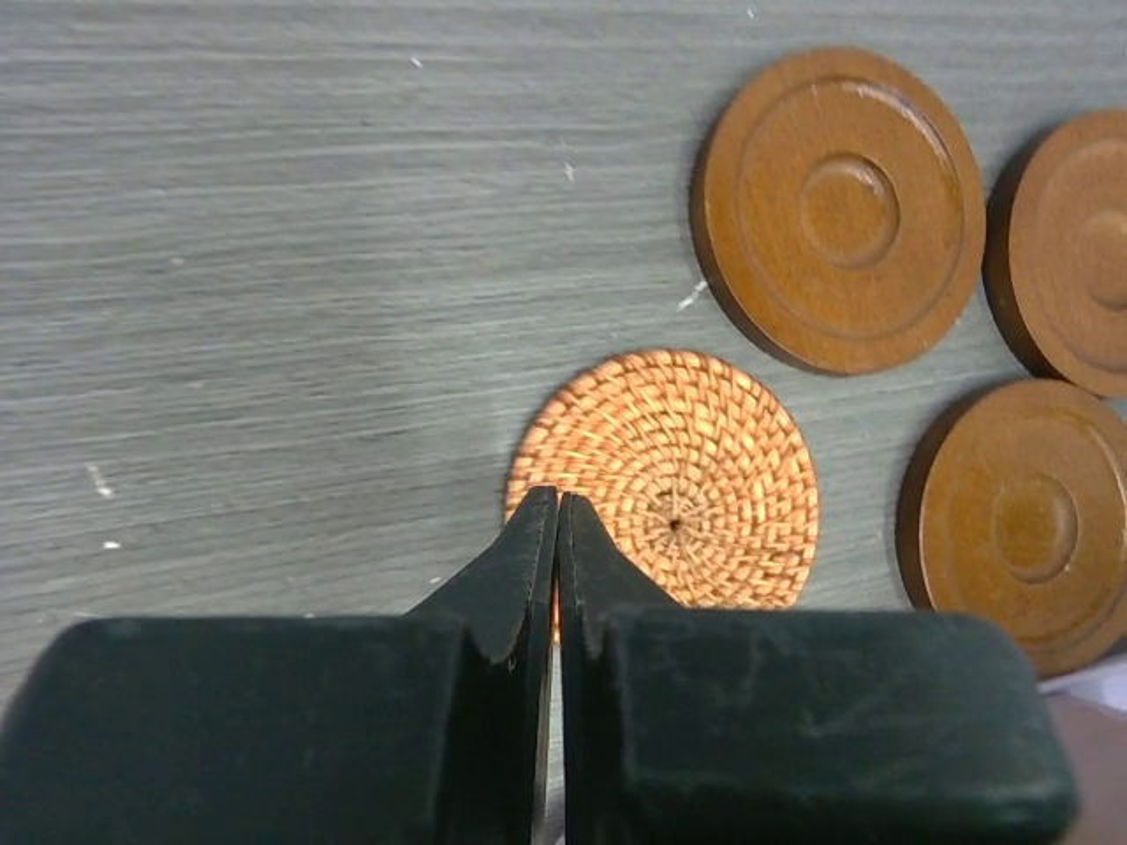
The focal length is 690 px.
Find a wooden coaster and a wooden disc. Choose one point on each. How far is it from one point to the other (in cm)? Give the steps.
Wooden coaster: at (1059, 220), depth: about 25.2 cm
Wooden disc: at (839, 215), depth: about 23.1 cm
Offset across the image: about 9.0 cm
Depth offset = 25.2 - 23.1 = 2.1 cm
Distance = sqrt(offset across the image^2 + depth offset^2) = sqrt(9.0^2 + 2.1^2) = 9.2 cm
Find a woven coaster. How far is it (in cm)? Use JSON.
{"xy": [691, 458], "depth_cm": 22.1}
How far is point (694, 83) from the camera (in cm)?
22.7
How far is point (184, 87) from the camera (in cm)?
18.9
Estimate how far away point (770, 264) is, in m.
0.22
